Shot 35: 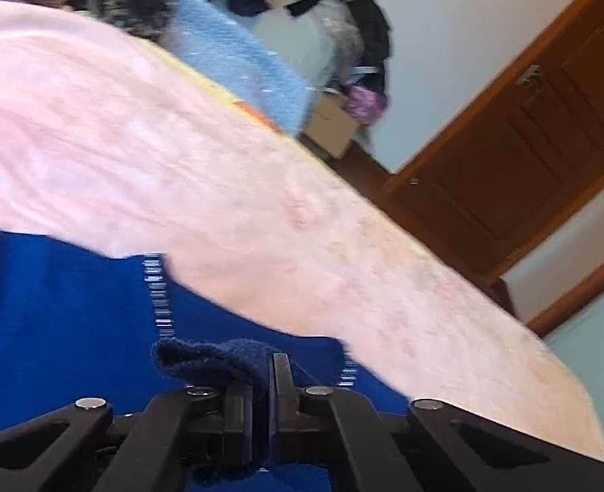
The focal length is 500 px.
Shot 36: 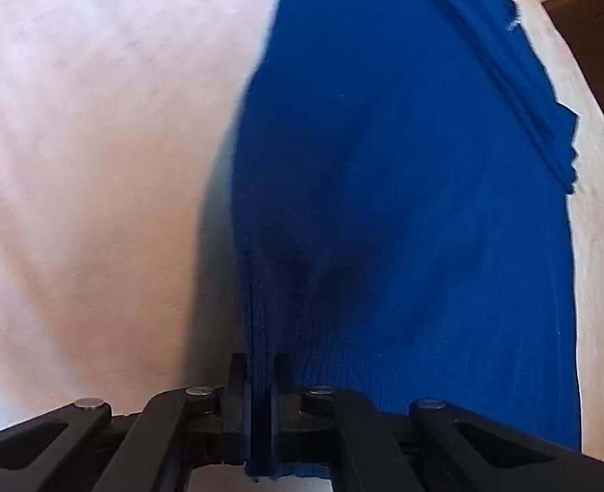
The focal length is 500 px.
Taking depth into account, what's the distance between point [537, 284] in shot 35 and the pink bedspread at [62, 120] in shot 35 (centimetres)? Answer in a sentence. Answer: The distance is about 258.9 centimetres.
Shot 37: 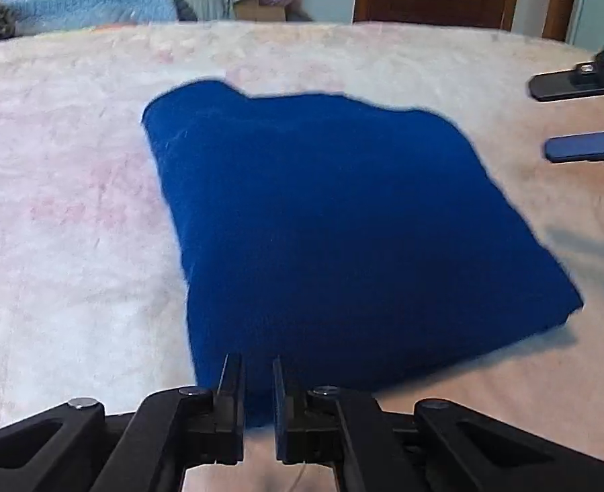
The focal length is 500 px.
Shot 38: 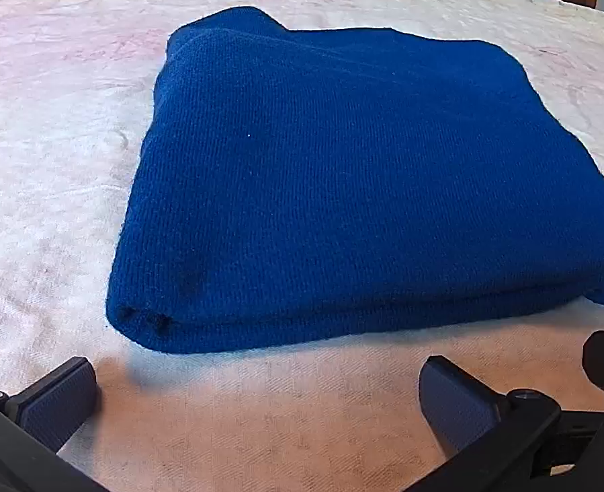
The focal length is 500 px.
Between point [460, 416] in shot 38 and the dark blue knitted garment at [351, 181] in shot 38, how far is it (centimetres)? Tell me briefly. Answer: Estimated: 9.3 centimetres.
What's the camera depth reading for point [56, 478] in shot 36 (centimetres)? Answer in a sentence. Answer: It's roughly 6.4 centimetres from the lens.
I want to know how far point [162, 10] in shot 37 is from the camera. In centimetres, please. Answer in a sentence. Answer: It's about 77.3 centimetres away.
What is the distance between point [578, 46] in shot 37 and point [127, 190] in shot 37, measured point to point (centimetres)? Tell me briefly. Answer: Close to 145.4 centimetres.
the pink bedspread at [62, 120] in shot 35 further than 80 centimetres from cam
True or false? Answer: False.
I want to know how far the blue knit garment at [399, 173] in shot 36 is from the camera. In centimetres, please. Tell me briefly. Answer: 26.4 centimetres from the camera.
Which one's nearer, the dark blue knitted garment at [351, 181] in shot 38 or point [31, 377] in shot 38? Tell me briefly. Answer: Should be point [31, 377] in shot 38.
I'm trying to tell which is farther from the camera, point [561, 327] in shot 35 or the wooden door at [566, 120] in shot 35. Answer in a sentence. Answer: The wooden door at [566, 120] in shot 35 is deeper.
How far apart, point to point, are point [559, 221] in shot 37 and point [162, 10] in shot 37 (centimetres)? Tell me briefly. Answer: Estimated: 71.7 centimetres.
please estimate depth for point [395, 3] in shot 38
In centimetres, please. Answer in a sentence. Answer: The depth is 55.4 centimetres.
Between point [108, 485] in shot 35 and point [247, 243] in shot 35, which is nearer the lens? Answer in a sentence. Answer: That would be point [108, 485] in shot 35.
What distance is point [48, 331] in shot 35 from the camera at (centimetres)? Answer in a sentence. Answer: It's 25.2 centimetres away.
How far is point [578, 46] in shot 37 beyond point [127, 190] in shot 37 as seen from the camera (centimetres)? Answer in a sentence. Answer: It's 94.2 centimetres deeper.
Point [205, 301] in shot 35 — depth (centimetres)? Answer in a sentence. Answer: I'd estimate 36.3 centimetres.
